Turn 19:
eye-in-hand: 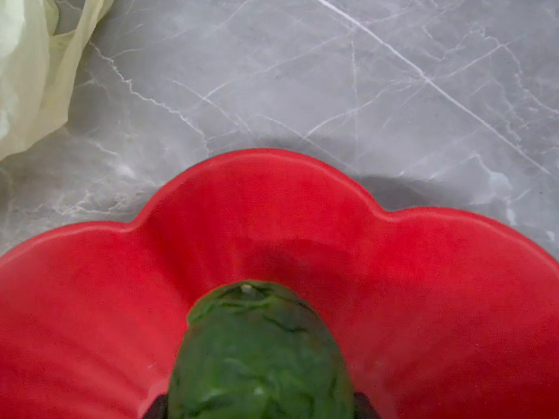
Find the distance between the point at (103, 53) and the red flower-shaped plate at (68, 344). Roughly 155 millimeters in a straight line.
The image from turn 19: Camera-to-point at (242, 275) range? 141 millimeters from the camera.
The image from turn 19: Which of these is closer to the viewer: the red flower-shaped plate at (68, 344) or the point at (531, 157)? The red flower-shaped plate at (68, 344).
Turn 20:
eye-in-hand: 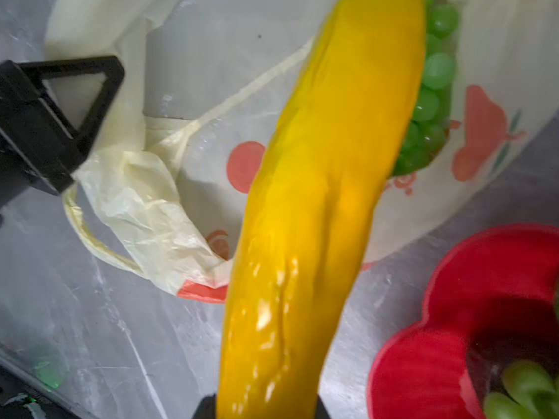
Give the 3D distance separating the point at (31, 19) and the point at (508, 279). It comes to 550 millimeters.
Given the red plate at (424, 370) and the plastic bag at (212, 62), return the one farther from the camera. I'd go with the plastic bag.
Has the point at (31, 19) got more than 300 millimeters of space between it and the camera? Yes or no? yes
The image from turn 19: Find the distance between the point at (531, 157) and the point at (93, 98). approx 235 millimeters
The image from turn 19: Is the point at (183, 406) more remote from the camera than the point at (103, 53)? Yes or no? no
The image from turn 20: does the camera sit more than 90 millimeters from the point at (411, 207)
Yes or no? yes
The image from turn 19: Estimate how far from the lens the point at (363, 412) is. Close to 83 millimeters.
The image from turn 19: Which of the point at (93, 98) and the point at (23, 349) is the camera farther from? That would be the point at (93, 98).
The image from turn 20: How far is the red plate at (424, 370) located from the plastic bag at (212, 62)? About 294 millimeters, straight-line.
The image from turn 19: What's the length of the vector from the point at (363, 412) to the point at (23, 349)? I'd say 115 millimeters.
